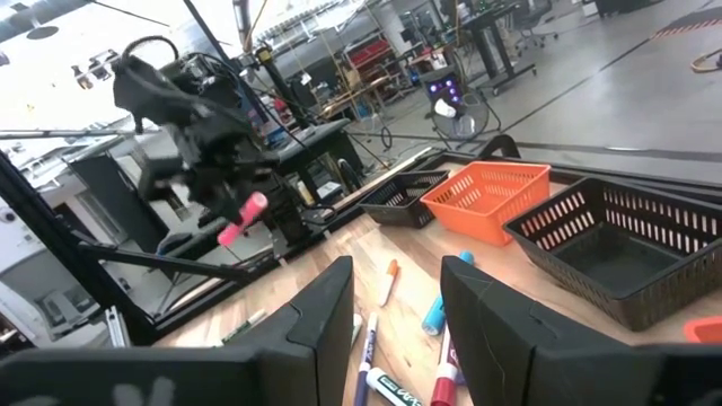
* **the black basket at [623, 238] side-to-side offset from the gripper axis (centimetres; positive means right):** 24.5
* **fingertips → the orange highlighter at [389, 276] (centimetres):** 39.6
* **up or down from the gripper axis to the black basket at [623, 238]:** down
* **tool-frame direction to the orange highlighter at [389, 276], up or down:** down
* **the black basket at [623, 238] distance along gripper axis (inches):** 8.9
